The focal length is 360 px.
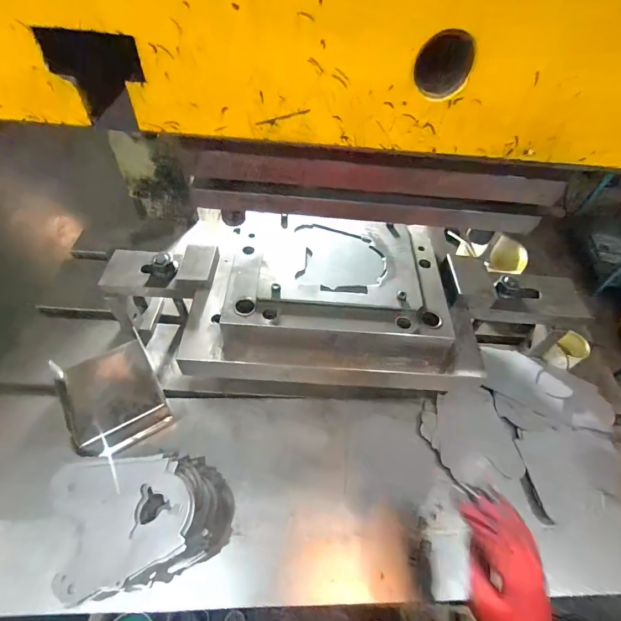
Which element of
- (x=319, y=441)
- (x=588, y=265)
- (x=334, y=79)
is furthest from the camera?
(x=588, y=265)

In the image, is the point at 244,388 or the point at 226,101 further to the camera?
the point at 244,388

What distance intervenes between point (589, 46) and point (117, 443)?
24.66 inches

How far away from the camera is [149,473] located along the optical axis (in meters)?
0.415

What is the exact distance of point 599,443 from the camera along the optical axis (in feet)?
1.924

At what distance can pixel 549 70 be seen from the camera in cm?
15.2

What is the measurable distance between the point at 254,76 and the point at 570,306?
67.8 cm

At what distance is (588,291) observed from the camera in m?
1.935

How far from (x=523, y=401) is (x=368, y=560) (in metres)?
0.376

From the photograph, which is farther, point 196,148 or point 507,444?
point 507,444

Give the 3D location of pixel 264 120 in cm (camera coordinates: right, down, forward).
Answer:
(-2.2, -9.1, 17.1)

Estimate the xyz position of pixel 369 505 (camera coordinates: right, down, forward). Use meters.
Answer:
(0.088, 0.291, 0.530)

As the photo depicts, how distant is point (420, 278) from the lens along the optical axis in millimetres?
540

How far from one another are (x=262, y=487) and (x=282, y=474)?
35mm

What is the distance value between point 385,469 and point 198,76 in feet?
1.819

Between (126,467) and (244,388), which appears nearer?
(126,467)

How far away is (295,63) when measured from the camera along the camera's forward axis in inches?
5.95

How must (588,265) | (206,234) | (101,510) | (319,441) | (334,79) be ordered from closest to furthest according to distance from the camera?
(334,79) → (101,510) → (319,441) → (206,234) → (588,265)

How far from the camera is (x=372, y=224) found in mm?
604

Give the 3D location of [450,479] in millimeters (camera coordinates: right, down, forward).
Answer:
(212, 255, 537)

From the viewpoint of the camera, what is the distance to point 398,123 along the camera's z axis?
0.170m

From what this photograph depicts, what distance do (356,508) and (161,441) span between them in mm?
320

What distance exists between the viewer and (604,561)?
49.0cm
